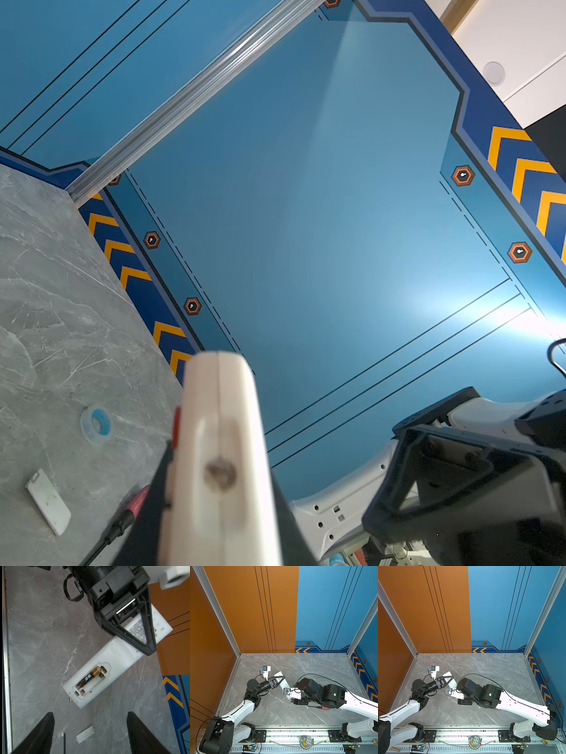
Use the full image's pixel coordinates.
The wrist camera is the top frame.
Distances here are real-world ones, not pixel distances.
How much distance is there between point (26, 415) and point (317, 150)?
2.483 feet

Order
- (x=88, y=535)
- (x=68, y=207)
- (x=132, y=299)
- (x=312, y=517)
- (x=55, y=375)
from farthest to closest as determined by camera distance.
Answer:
(x=132, y=299), (x=68, y=207), (x=55, y=375), (x=88, y=535), (x=312, y=517)

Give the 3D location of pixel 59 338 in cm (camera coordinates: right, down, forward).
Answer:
(-33.5, 7.9, 41.7)

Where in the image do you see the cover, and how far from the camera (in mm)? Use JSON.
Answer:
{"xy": [49, 500], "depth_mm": 283}

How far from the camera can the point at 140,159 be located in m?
0.781

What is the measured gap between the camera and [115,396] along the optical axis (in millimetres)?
475

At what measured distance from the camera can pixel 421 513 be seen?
0.160 m

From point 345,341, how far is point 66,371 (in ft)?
2.000

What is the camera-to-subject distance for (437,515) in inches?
6.26

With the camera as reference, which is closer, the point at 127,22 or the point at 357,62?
the point at 127,22

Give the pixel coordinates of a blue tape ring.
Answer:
(96, 425)

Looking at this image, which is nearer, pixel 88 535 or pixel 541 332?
pixel 88 535

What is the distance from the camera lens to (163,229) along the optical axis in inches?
30.98

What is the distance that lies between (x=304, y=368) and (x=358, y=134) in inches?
21.26

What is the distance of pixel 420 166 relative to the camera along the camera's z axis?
0.813 metres

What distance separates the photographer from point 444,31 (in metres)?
0.809

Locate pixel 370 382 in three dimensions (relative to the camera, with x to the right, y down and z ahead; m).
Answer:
(0.196, 0.218, 0.818)

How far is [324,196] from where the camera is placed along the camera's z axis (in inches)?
31.66

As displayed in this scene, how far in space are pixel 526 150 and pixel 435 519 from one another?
34.64 inches
